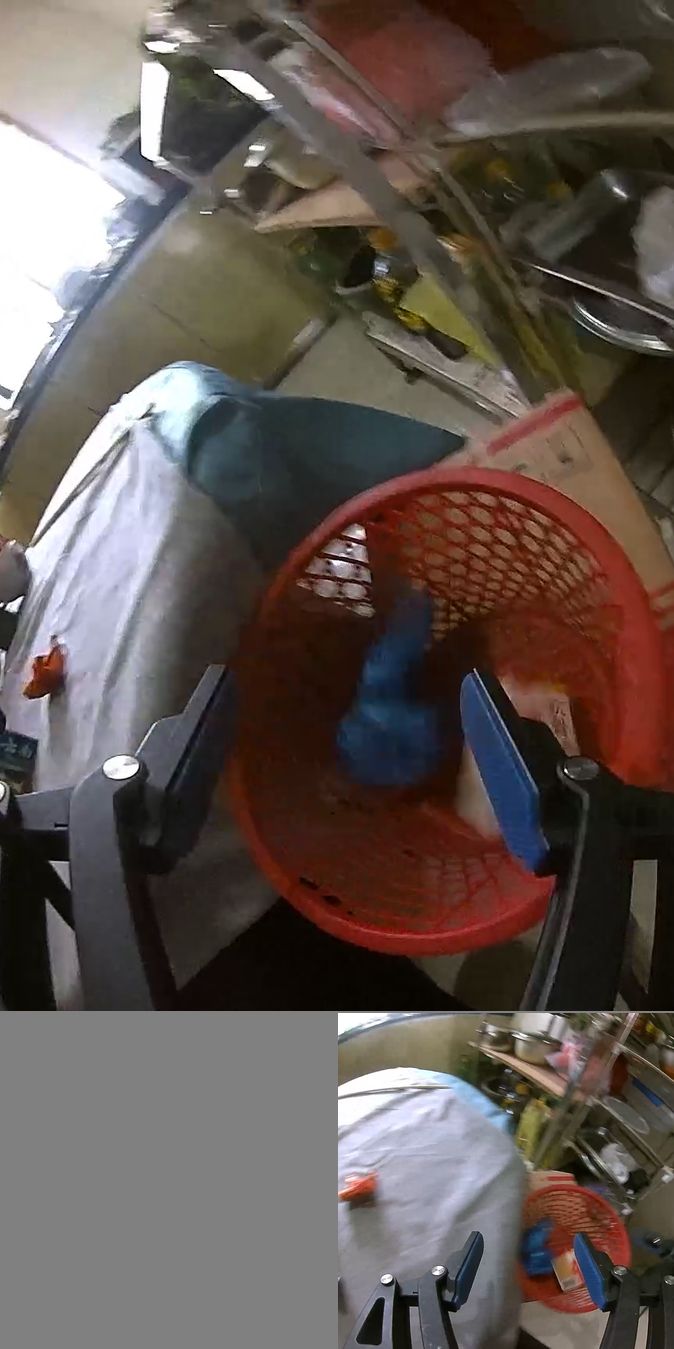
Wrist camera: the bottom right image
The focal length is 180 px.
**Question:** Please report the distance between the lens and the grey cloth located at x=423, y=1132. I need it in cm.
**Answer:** 30.0 centimetres.

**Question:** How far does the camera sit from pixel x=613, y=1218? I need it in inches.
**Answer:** Around 12.8 inches.

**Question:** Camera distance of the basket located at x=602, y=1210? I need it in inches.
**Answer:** The camera is 13.5 inches from the basket located at x=602, y=1210.

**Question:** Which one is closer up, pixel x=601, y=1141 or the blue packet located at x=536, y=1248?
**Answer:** The blue packet located at x=536, y=1248 is closer.

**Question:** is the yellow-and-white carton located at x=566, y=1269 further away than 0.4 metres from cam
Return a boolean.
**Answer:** False

